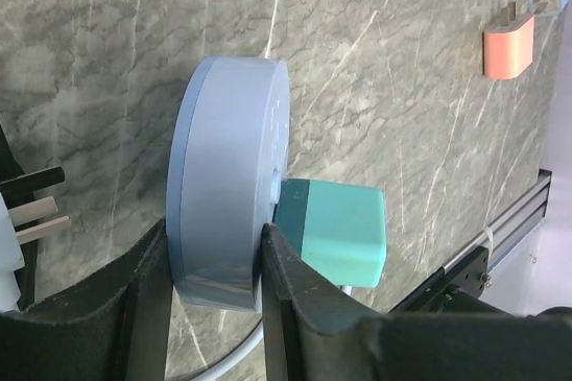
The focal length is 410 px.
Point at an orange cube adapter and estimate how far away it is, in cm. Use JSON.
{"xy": [510, 37], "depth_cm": 33.3}
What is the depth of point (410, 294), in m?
0.400
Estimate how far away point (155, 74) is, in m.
0.184
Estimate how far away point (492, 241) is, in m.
0.485
